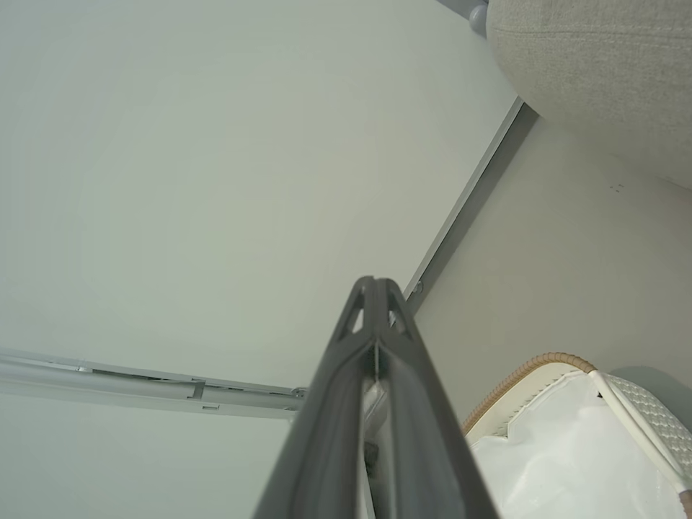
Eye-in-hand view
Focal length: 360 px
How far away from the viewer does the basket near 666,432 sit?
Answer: 27.9cm
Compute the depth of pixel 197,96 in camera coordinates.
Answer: 59.3cm
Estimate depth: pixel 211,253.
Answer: 75.6cm
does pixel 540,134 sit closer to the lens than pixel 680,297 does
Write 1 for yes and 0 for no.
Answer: 0
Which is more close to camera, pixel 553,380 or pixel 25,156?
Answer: Pixel 553,380
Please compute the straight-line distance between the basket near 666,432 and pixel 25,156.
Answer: 93.7cm
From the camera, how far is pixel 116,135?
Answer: 60.9cm
